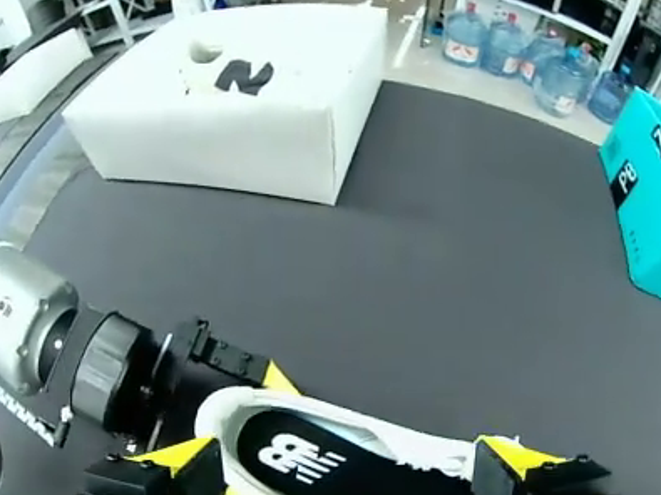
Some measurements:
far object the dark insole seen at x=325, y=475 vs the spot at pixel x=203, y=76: the spot at pixel x=203, y=76
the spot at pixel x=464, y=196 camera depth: 40.8 centimeters
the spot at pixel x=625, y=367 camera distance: 28.0 centimeters
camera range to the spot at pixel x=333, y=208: 40.0 centimeters
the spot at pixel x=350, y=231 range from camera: 38.1 centimeters
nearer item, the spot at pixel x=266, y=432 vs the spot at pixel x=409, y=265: the spot at pixel x=266, y=432
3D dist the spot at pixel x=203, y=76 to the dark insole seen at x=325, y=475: 55.5 centimeters
